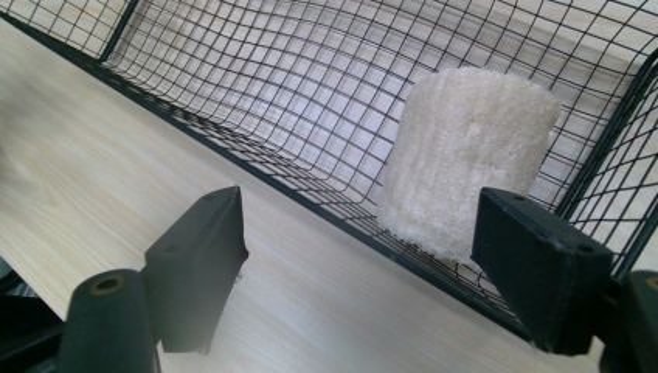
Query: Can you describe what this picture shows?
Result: A robot gripper's dark jaws are above a light wooden surface, next to a black wire mesh basket with a pale, rough-textured cylinder inside.
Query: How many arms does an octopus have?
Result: Eight arms
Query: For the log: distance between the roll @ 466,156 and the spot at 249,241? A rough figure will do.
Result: approx. 15 centimeters
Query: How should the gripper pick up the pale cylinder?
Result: Grip it gently around its sides and lift it straight up so it clears the wire mesh.
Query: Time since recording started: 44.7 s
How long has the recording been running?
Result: 44.7 seconds
